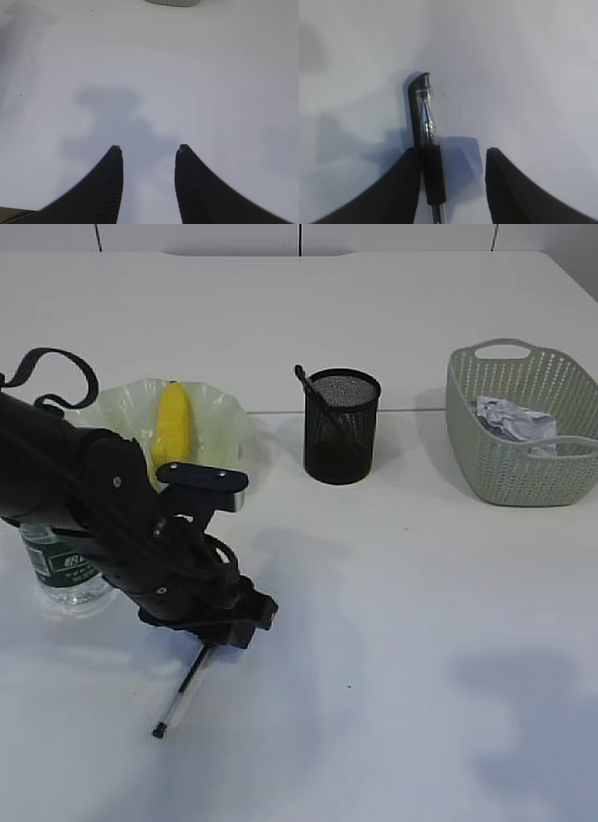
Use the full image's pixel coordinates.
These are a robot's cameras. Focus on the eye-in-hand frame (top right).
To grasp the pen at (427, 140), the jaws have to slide left.
